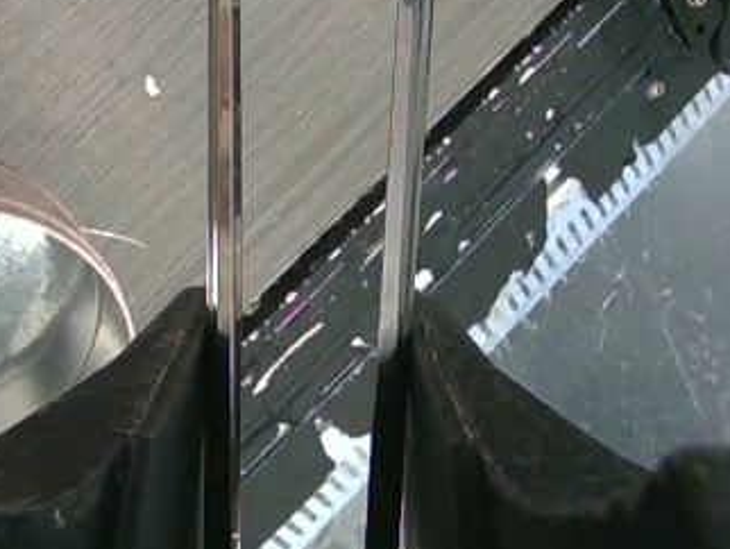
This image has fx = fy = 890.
Is pixel (320,339) less than 85cm from the camera?
[A] Yes
[B] No
A
Please identify which of pixel (642,3) and pixel (703,314) is nearest the camera.
[A] pixel (642,3)
[B] pixel (703,314)
A
Straight-line distance, pixel (703,314) to pixel (146,411)?
[A] 57.6cm
[B] 117.4cm
A
please estimate depth for pixel (608,216)
[A] 53.5cm
[B] 8.2cm
[C] 28.7cm
[D] 15.4cm
A
How far is pixel (26,323) from where the picture was taken?
[A] 37.9cm
[B] 69.1cm
A
